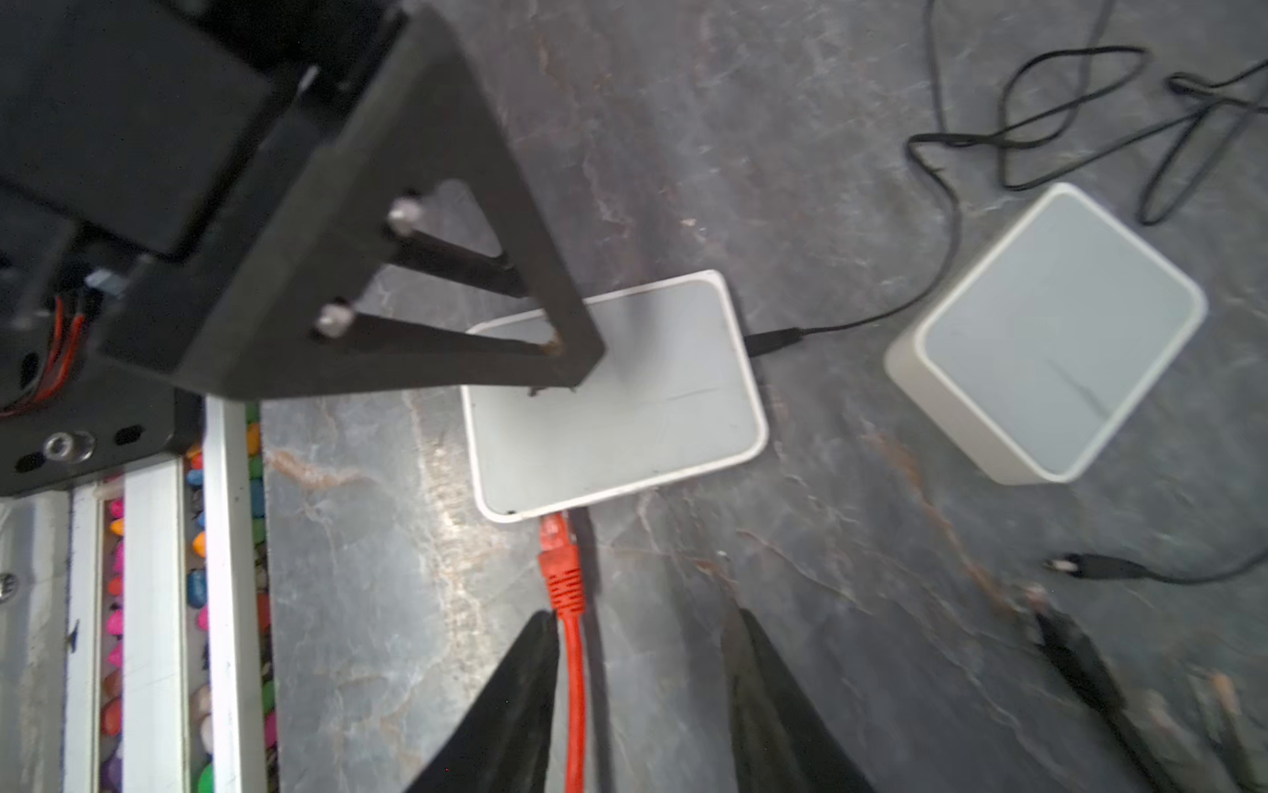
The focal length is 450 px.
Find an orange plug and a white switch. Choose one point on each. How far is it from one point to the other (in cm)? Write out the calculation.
Orange plug: pixel (559, 549), depth ≈ 15.3 cm
White switch: pixel (618, 412), depth ≈ 15.8 cm
Offset across the image ≈ 4.9 cm
Depth offset = 15.8 - 15.3 = 0.5 cm
Straight-line distance = sqrt(offset across the image^2 + depth offset^2) = sqrt(4.9^2 + 0.5^2) = 4.9 cm
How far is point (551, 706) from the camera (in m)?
0.088
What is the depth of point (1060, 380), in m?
0.163
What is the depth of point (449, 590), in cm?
16.5
